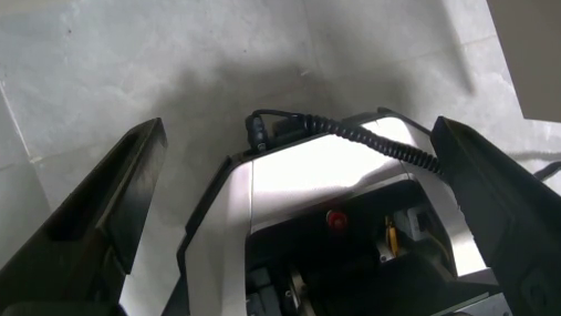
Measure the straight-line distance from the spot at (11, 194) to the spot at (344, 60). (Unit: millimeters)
645 mm
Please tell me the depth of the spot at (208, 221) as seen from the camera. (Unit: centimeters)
49.5 cm
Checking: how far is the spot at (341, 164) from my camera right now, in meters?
0.496 m
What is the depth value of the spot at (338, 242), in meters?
0.534 m
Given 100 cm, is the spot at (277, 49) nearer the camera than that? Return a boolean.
true
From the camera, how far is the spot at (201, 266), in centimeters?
50.7 cm
